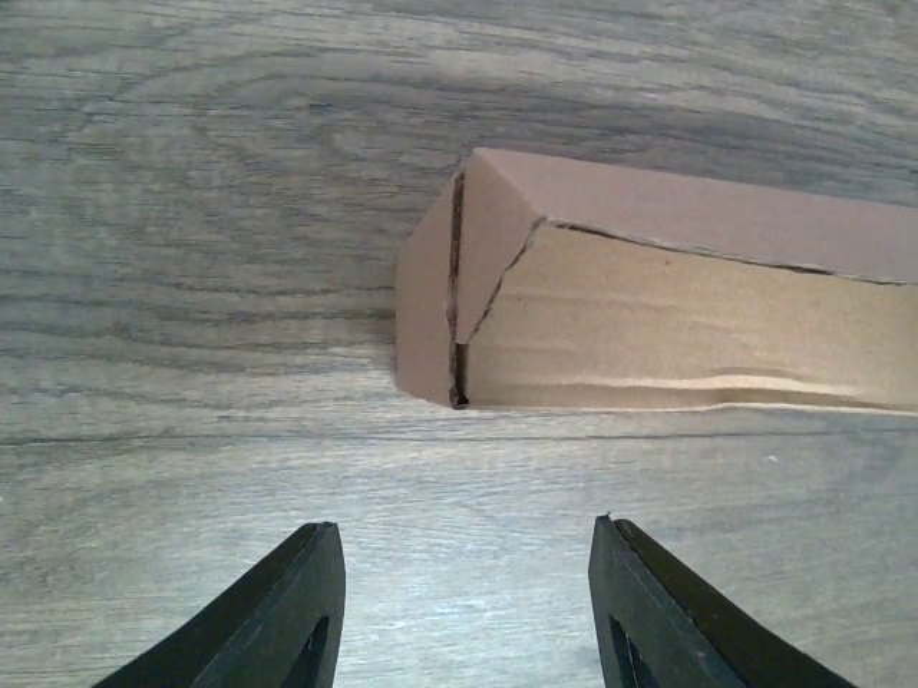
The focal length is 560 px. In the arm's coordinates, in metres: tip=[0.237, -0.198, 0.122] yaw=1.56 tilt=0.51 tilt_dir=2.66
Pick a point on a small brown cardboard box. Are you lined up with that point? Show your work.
Small brown cardboard box: pixel (562, 283)
Where the gripper would land: (391, 448)
Error right in the picture ~ 0.024 m
Error up in the picture ~ 0.048 m
Picture right, in the arm's axes = (cos(yaw), sin(yaw)) = (cos(1.56), sin(1.56)) = (0.011, 1.000)
Picture up, in the arm's axes = (-sin(yaw), cos(yaw)) = (-1.000, 0.011)
Move = error right * picture right + error up * picture up = 0.024 * (0.011, 1.000) + 0.048 * (-1.000, 0.011) = (-0.048, 0.025) m
New position = tip + move = (0.237, -0.198) + (-0.048, 0.025) = (0.189, -0.173) m
Length of the move = sqrt((-0.048)**2 + 0.025**2) = 0.054 m
Lined up (within 0.02 m)? 0.054 >= 0.02, so no
